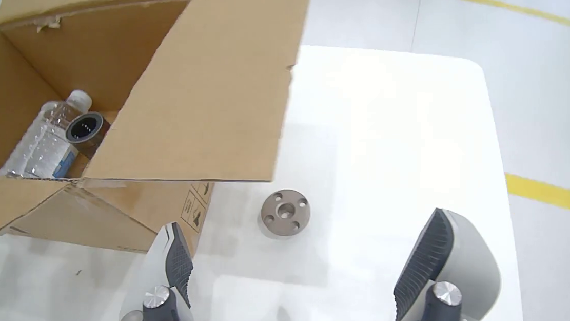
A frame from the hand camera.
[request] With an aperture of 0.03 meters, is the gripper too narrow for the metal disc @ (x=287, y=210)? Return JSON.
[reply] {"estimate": true}
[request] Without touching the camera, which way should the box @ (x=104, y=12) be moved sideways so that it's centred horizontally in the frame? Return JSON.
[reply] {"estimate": "right"}
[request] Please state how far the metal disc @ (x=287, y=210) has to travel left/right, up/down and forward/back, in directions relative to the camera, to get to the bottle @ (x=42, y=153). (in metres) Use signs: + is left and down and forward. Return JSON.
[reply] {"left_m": 0.331, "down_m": -0.077, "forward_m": 0.028}
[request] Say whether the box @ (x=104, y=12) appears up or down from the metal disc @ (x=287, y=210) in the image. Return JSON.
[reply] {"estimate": "up"}
